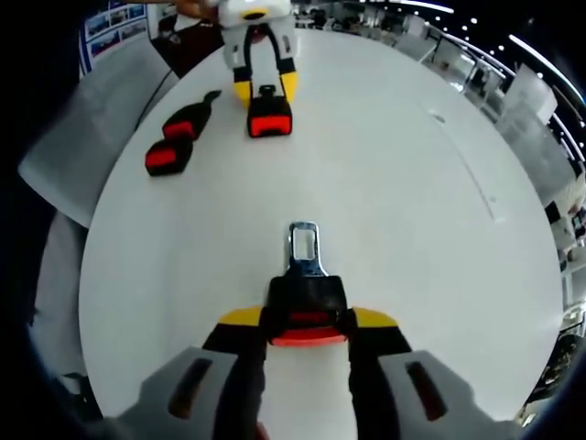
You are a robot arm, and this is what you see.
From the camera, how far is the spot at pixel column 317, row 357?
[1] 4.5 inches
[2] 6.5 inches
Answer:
[1] 4.5 inches
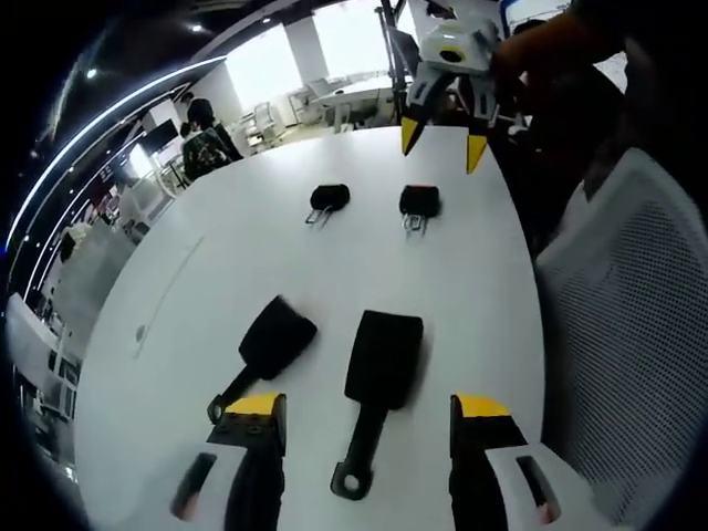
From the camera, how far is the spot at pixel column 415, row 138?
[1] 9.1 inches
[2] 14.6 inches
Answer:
[1] 9.1 inches
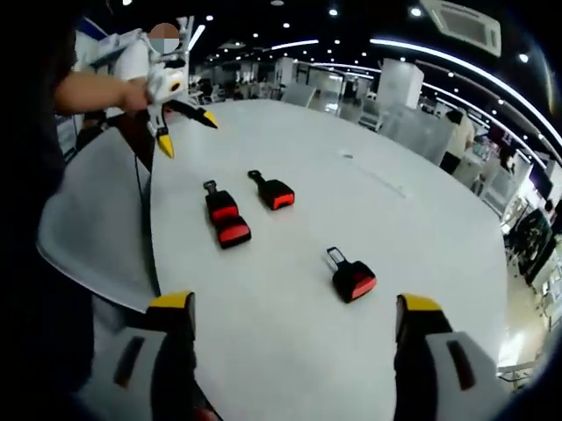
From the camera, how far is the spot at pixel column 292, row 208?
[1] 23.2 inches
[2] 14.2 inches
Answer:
[2] 14.2 inches
